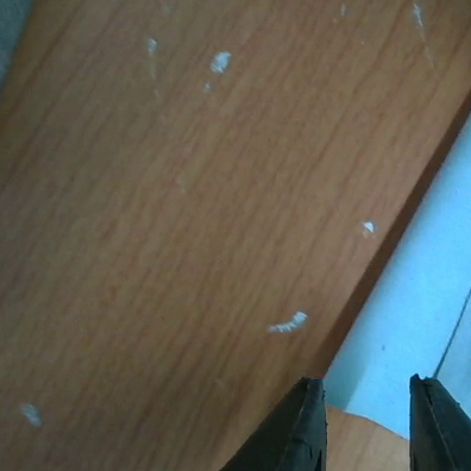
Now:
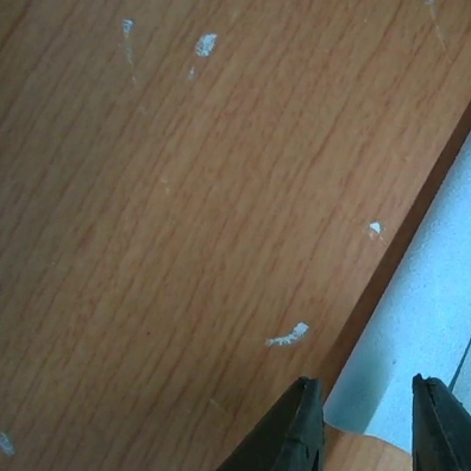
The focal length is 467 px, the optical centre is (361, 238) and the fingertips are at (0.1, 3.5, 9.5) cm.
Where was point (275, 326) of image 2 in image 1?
[276, 314]
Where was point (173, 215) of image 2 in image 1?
[187, 213]
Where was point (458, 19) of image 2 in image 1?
[446, 42]
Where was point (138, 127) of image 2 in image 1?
[158, 134]
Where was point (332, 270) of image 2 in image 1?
[329, 264]
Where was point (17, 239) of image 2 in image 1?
[48, 232]
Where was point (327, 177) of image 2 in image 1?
[326, 181]
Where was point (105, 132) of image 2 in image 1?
[129, 138]
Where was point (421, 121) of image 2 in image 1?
[411, 132]
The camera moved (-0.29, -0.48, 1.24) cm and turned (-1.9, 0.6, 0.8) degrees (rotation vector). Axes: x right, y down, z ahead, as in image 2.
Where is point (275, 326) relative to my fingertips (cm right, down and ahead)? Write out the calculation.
In image 1: (276, 314)
Lens distortion: small
With the camera's turn undone = (276, 314) rotated by (1.9, -0.6, -0.8) degrees = (272, 300)
Shift in y = 300 - 326 = -26 px
Pixels from centre = 300 - 238 = 62 px
Depth = (focal length · move down - pixels from centre · move ahead) / shift = (467 · (-0.48) - 62 · 1.24) / (-26) = (-224.16 - 76.88) / (-26) = -301.04 / (-26) = 11.6 cm
Right of the camera = (x - centre x) · depth / focal length = (275 - 361) · 11.6 / 467 = -2.1 cm
Down from the camera = (y - centre y) · depth / focal length = (326 - 238) · 11.6 / 467 = 2.2 cm
From the fingertips = (right, down, depth) - fingertips = (-2.1, 2.2, 11.6) - (0.1, 3.5, 9.5) = (-2.2, -1.3, 2.1) cm
Is that point where the fingertips would close? no
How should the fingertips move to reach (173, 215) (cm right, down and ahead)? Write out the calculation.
In image 1: (187, 213)
Lens distortion: small
With the camera's turn undone = (187, 213) rotated by (1.9, -0.6, -0.8) degrees = (181, 200)
Shift in y = 200 - 215 = -15 px
Pixels from centre = 200 - 238 = -38 px
Depth = (focal length · move down - pixels from centre · move ahead) / shift = (467 · (-0.48) - (-38) · 1.24) / (-15) = (-224.16 - (-47.12)) / (-15) = -177.04 / (-15) = 11.8 cm
Right of the camera = (x - centre x) · depth / focal length = (173 - 361) · 11.8 / 467 = -4.8 cm
Down from the camera = (y - centre y) · depth / focal length = (215 - 238) · 11.8 / 467 = -0.6 cm
From the fingertips = (right, down, depth) - fingertips = (-4.8, -0.6, 11.8) - (0.1, 3.5, 9.5) = (-4.9, -4.1, 2.3) cm
Is that point where the fingertips would close? no
